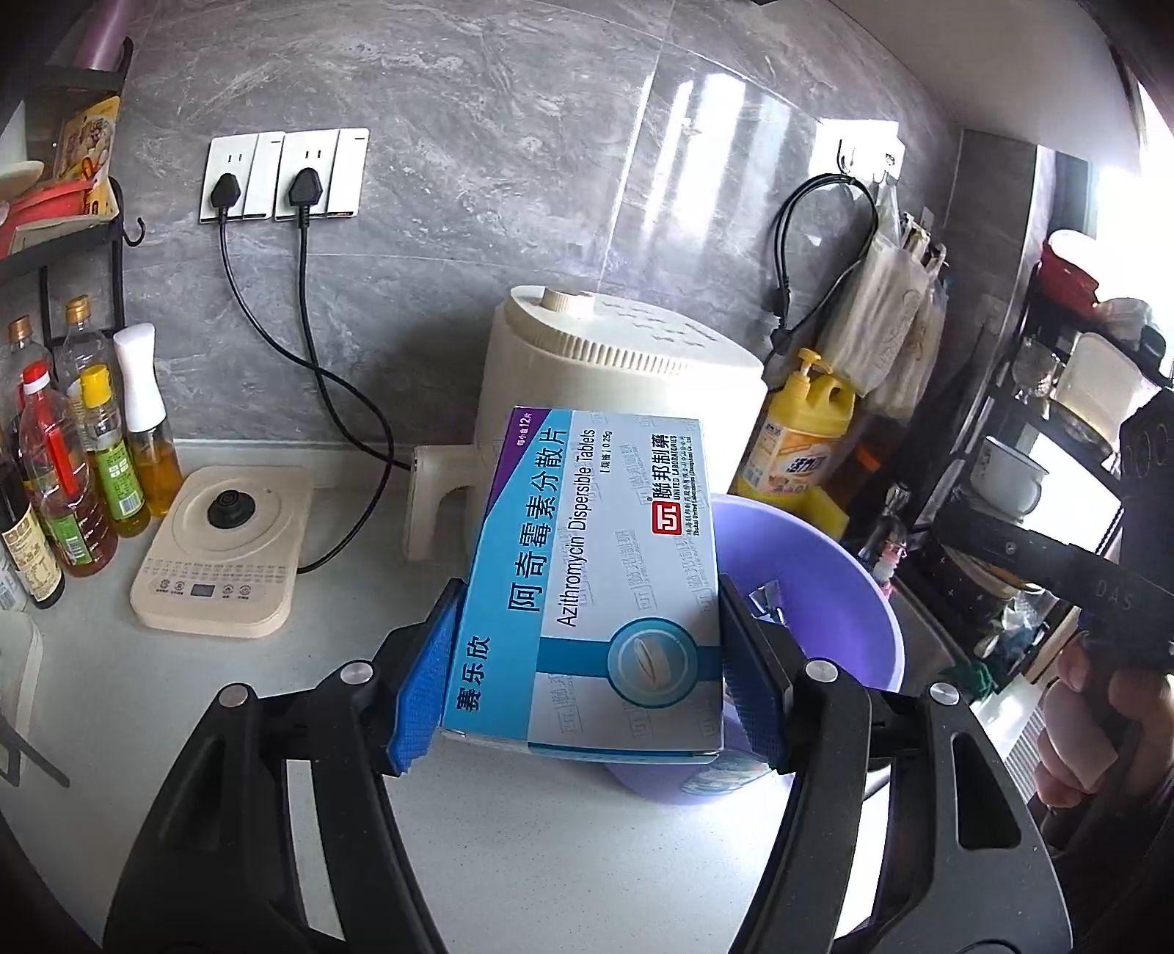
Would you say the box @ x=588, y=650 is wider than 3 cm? Yes.
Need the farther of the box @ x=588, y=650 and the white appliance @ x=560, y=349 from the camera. white appliance
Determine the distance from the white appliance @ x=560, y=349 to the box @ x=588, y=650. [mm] 196
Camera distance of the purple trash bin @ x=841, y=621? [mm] 273
